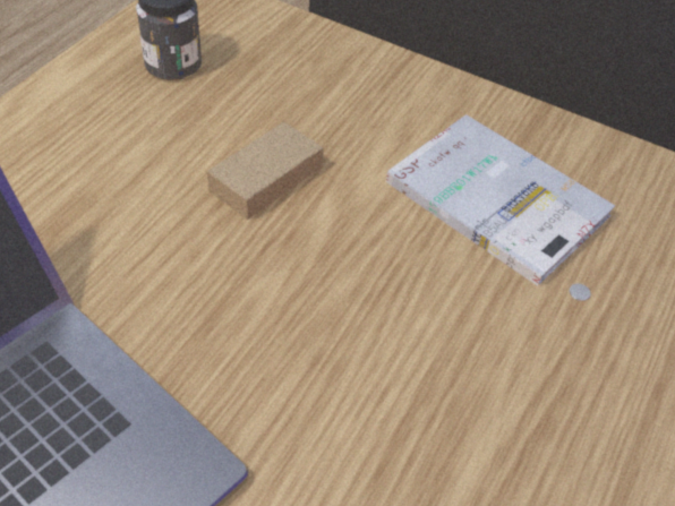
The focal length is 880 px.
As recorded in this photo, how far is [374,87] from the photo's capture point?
3.282ft

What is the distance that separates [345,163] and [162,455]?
37.3 centimetres

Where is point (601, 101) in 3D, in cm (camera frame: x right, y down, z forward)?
(41.6, -23.9, 136.2)

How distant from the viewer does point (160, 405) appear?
2.305ft

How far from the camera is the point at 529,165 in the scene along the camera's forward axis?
2.968 feet

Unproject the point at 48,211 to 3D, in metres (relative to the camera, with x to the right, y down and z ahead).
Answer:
(-0.278, -0.040, 0.850)

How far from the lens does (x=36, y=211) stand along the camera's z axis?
0.85 metres

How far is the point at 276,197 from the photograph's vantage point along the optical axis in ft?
2.86

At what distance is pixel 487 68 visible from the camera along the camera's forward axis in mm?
1434

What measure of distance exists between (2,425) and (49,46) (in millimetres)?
1918

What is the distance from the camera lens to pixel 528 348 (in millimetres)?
771

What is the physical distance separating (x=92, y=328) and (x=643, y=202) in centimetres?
55.8

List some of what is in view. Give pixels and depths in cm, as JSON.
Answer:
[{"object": "book", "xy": [501, 197], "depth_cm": 87.2}, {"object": "box", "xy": [265, 170], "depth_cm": 86.1}, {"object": "jar", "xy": [169, 27], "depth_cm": 93.1}]

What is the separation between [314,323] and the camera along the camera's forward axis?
77.8cm

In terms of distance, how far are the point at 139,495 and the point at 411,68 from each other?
1.946 feet
